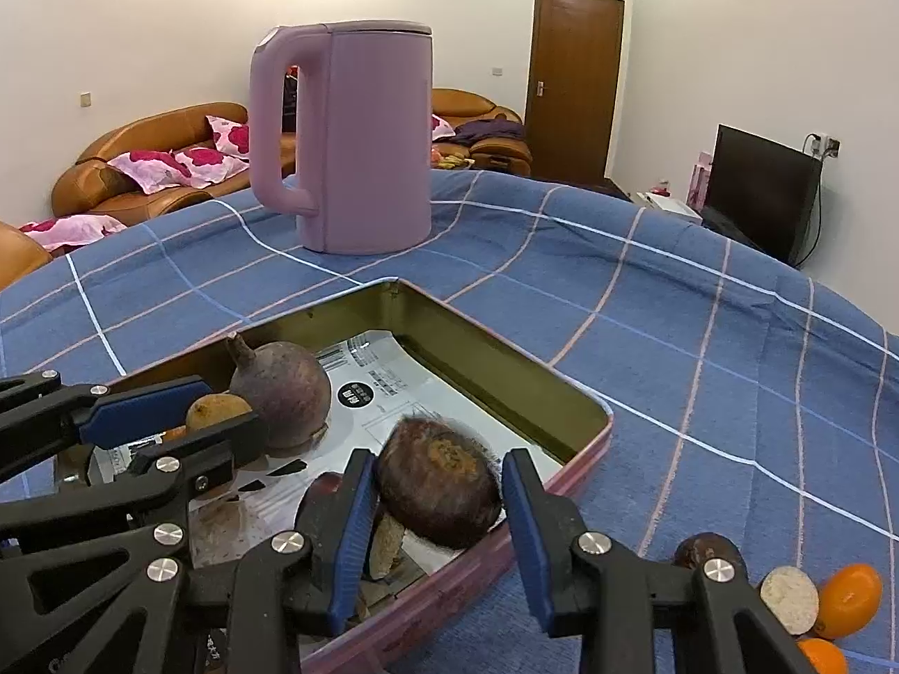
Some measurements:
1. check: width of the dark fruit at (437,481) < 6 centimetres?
Yes
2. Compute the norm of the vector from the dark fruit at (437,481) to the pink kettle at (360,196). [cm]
Looks like 30.6 centimetres.
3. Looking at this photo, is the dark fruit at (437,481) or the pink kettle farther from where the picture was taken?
The pink kettle, by depth.
